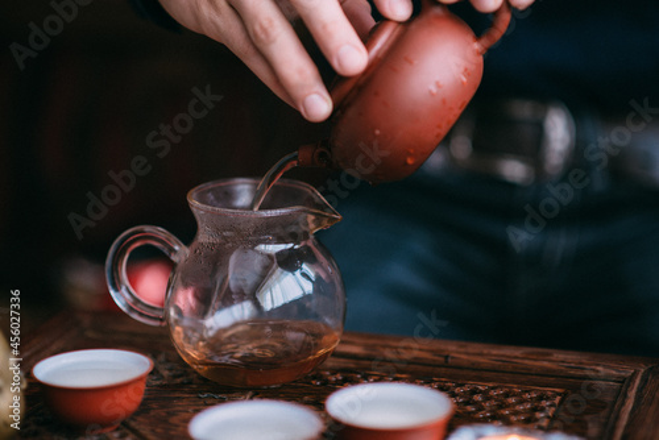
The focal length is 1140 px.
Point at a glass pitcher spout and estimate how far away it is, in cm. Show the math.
Position in the image: (270, 214)
Edge pixels: (190, 207), (340, 215)
Size in the image = sqrt((340 - 190)**2 + (215 - 207)**2) = 150 px
Physical size ~ 7.5 cm
Depth = focal length * physical size / size in the image = 1140 * 7.5 / 150 = 57.0 cm
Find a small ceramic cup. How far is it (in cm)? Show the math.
Position in the image: (94, 386)
Edge pixels: (44, 390), (145, 384)
Size in the image = sqrt((145 - 44)**2 + (390 - 384)**2) = 101 px
Physical size ~ 4.7 cm
Depth = focal length * physical size / size in the image = 1140 * 4.7 / 101 = 53.0 cm
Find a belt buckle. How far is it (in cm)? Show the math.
Position in the image: (514, 140)
Edge pixels: (448, 141), (573, 138)
Size in the image = sqrt((573 - 448)**2 + (141 - 138)**2) = 125 px
Physical size ~ 8.7 cm
Depth = focal length * physical size / size in the image = 1140 * 8.7 / 125 = 79.3 cm
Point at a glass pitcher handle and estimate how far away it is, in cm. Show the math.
Position in the image: (121, 275)
Edge pixels: (129, 315), (148, 225)
Size in the image = sqrt((148 - 129)**2 + (315 - 225)**2) = 92 px
Physical size ~ 4.7 cm
Depth = focal length * physical size / size in the image = 1140 * 4.7 / 92 = 58.2 cm
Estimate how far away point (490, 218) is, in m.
0.806
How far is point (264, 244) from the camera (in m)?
0.559
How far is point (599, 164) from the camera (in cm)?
77.5
